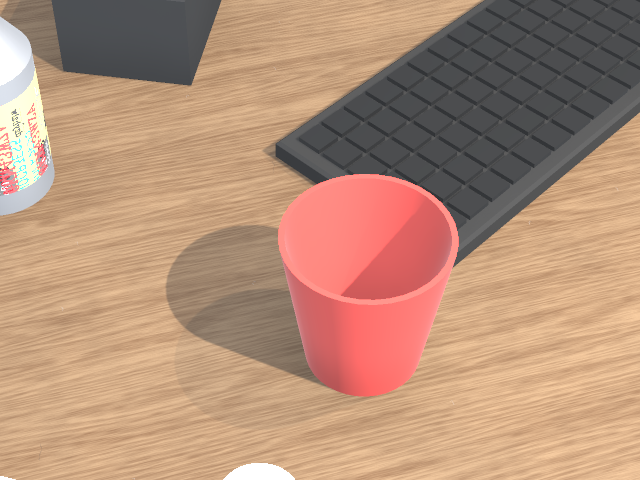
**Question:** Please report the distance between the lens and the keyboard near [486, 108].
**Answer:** 781 mm.

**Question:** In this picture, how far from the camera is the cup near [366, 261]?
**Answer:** 674 mm.

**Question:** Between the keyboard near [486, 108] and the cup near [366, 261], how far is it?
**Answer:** 157 mm.

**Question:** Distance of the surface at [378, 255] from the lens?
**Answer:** 670 mm.

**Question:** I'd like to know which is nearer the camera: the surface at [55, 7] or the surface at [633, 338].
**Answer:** The surface at [633, 338].

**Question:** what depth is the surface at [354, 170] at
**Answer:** 743 mm.

